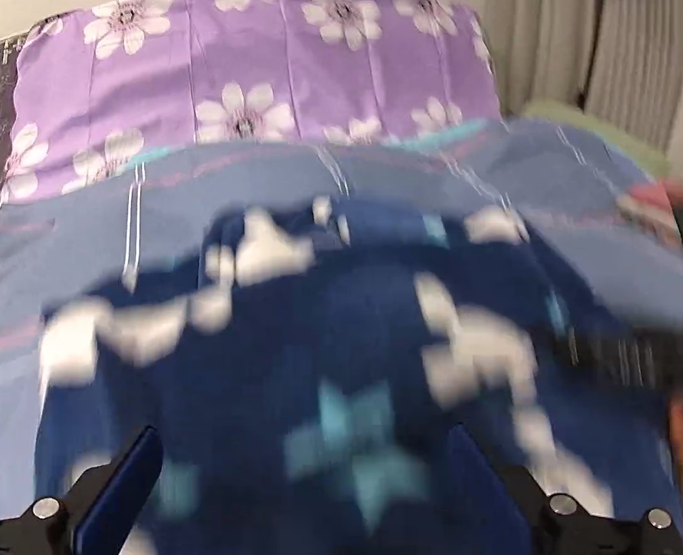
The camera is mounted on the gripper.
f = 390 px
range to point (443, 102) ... 106.4 centimetres
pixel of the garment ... (313, 352)
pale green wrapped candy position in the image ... not in view
